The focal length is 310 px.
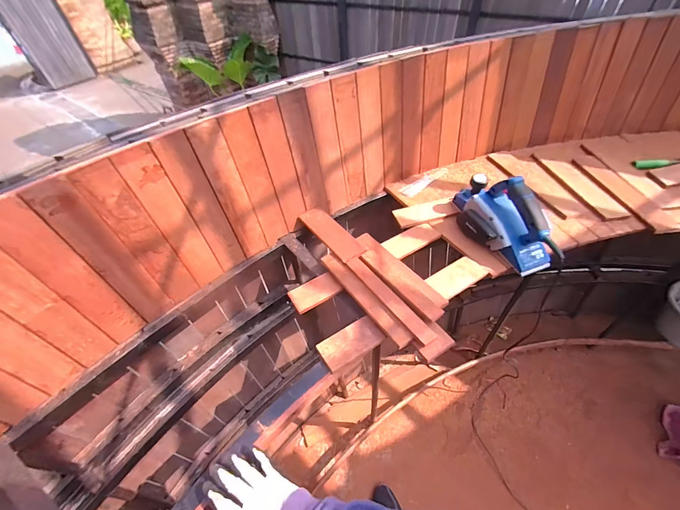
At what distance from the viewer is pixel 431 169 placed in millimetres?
967

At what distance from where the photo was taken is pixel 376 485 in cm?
110.5

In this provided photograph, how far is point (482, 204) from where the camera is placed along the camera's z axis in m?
0.708

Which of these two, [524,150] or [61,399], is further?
[524,150]

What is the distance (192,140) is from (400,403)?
1.140 meters

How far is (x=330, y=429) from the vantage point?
1.235 metres

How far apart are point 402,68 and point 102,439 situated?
114.2 centimetres

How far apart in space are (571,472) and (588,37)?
1.410 metres

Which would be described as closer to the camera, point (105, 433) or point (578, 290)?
point (105, 433)

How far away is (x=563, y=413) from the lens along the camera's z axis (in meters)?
1.214

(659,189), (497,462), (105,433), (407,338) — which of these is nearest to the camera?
(407,338)

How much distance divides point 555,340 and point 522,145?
3.039 feet

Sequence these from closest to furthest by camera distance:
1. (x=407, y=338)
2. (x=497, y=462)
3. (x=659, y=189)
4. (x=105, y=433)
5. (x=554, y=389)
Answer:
(x=407, y=338) < (x=105, y=433) < (x=659, y=189) < (x=497, y=462) < (x=554, y=389)

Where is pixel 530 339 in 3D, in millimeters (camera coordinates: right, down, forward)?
(923, 410, 1490)

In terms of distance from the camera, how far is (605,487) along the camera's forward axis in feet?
3.543

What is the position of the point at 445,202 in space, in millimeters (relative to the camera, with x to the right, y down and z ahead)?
(286, -143, 834)

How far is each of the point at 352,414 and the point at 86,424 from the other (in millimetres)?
895

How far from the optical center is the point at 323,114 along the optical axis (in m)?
0.726

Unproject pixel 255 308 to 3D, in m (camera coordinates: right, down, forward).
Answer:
(-0.253, 0.161, 0.921)

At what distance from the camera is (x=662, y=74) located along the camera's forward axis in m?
0.926

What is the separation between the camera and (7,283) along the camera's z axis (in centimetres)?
49.4

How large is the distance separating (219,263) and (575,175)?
997 mm

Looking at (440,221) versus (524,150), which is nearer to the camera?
(440,221)
